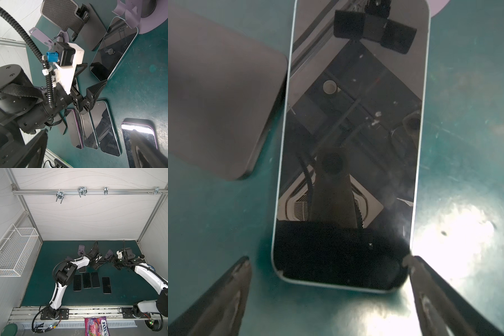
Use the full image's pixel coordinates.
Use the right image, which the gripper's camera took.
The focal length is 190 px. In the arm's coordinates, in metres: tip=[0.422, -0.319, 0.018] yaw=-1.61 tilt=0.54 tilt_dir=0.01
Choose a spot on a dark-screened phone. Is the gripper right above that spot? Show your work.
Dark-screened phone: pixel (351, 131)
Where the gripper would land: (327, 267)
Offset right in the picture ≈ 0.013 m
Offset up in the picture ≈ 0.067 m
Picture right, in the arm's axes = (cos(yaw), sin(yaw)) = (cos(-1.61), sin(-1.61)) = (-0.039, -0.999)
Picture up, in the arm's axes = (-sin(yaw), cos(yaw)) = (0.999, -0.039)
Move = offset right × picture right + offset up × picture up = 0.013 × (-0.039, -0.999) + 0.067 × (0.999, -0.039) = (0.066, -0.016) m
Goal = tip + move = (0.422, -0.319) + (0.066, -0.016) = (0.488, -0.335) m
Length of the move = √(0.066² + (-0.016)²) = 0.068 m
Lined up (within 0.02 m)? 0.068 ≥ 0.02, so no
